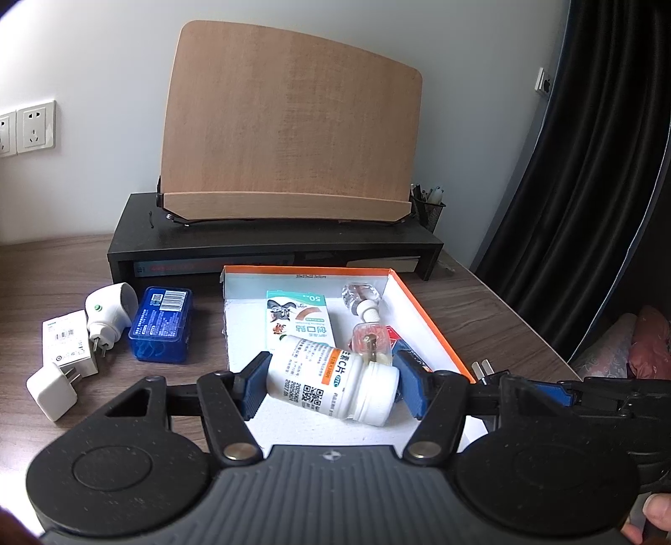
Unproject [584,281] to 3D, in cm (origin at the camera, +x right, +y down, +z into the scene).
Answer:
(68.6, -1.5, 65.1)

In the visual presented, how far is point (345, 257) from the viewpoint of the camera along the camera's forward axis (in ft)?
1.520

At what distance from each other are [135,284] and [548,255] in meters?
0.934

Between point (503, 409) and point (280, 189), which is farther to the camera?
point (280, 189)

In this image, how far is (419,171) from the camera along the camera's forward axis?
2.205ft

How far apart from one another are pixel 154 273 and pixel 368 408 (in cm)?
37.7

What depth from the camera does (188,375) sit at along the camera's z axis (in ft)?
0.921

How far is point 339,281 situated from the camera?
1.384 feet

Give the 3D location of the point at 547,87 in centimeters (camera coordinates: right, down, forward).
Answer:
(64.9, -60.2, 63.0)

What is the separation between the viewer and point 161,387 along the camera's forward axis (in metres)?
0.083

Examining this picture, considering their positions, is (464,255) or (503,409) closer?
(503,409)

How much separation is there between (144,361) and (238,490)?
0.964 ft

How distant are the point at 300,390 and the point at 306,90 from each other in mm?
405

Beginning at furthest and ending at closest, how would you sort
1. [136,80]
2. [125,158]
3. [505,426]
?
[125,158], [136,80], [505,426]

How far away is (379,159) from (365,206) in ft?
0.272

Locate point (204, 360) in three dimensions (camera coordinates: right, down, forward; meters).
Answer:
(-0.135, 0.078, 0.301)

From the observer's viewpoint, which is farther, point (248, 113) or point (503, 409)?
point (248, 113)

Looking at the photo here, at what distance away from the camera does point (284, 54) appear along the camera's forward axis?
340 mm

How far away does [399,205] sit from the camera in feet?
1.629

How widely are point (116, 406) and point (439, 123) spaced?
73.9cm

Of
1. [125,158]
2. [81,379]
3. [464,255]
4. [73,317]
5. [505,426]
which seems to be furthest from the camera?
[464,255]

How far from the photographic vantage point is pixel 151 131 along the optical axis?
1.307ft

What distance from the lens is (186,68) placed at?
293 mm
